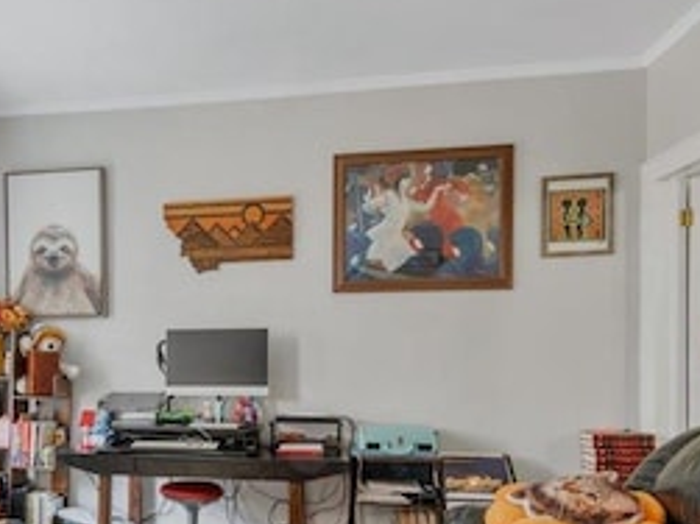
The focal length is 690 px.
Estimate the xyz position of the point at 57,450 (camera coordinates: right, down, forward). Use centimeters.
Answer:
(-160, 102, 344)

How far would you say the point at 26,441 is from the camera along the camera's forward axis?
3.40 metres

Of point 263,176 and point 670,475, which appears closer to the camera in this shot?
point 670,475

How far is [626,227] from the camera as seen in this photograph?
13.5 ft

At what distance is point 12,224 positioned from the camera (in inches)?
152

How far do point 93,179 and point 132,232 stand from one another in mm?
387

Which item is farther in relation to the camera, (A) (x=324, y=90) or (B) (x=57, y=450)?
(A) (x=324, y=90)

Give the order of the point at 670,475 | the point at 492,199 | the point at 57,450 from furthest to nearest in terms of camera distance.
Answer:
the point at 492,199 → the point at 57,450 → the point at 670,475

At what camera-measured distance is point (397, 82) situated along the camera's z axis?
412cm

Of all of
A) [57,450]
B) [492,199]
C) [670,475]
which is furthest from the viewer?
[492,199]

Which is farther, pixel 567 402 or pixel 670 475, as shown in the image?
pixel 567 402

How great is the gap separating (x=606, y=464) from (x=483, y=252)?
1215mm

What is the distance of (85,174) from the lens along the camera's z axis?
155 inches

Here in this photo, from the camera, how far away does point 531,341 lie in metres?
3.98

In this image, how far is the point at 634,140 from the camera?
13.7ft

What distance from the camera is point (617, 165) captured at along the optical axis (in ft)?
13.6

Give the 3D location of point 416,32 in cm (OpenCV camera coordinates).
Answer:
(24, -104, 362)

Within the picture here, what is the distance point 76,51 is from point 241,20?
84 cm

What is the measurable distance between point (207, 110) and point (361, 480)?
2234 mm

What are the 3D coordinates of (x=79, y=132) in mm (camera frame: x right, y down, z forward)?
(-1614, -768, 4000)

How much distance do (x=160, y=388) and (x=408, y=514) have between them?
1.51 m

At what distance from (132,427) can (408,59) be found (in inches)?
93.0

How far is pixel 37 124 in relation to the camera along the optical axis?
3.99m
